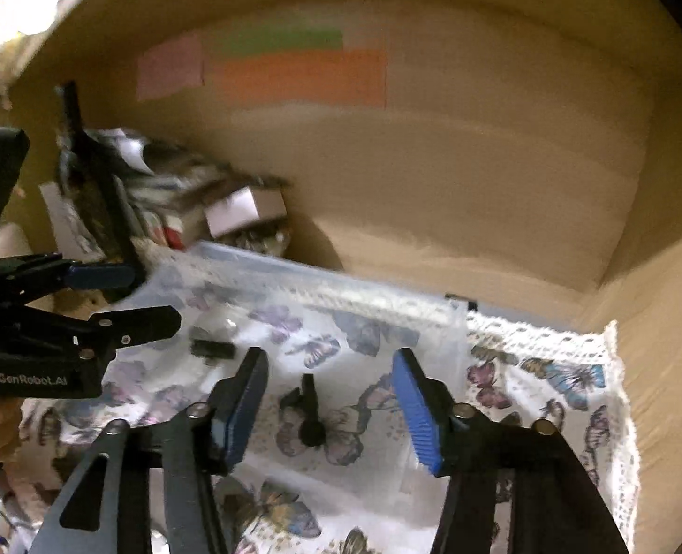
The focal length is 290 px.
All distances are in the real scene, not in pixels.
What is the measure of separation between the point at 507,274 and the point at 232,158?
14.99 inches

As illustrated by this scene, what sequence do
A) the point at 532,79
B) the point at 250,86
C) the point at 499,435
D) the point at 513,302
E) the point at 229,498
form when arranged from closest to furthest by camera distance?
the point at 499,435 < the point at 229,498 < the point at 532,79 < the point at 250,86 < the point at 513,302

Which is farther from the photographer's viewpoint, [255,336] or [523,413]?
[255,336]

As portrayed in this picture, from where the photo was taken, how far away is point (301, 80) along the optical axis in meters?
0.263

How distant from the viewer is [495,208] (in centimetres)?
28.0

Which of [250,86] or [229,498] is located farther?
[250,86]

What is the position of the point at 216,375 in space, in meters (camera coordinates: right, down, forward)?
(-0.108, 0.086, 0.226)

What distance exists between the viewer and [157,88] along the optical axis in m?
0.299

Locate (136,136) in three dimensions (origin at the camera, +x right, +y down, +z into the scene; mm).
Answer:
(-219, -155, 230)

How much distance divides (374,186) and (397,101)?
0.101m

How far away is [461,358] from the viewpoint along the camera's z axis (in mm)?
253

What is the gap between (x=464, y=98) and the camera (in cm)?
22.7

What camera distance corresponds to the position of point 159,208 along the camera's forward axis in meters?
0.273

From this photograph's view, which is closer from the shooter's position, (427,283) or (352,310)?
(352,310)

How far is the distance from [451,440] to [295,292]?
0.265 meters

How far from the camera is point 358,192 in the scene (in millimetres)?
323

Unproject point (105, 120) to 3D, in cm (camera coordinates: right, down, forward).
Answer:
(-43.2, -29.8, 34.5)

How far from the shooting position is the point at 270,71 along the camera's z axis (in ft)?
0.861

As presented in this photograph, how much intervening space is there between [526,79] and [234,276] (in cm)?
37.3

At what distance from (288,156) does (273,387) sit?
256 mm

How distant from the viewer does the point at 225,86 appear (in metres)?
0.284

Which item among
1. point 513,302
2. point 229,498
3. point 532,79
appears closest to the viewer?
point 229,498

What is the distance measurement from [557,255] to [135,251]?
20.60 inches
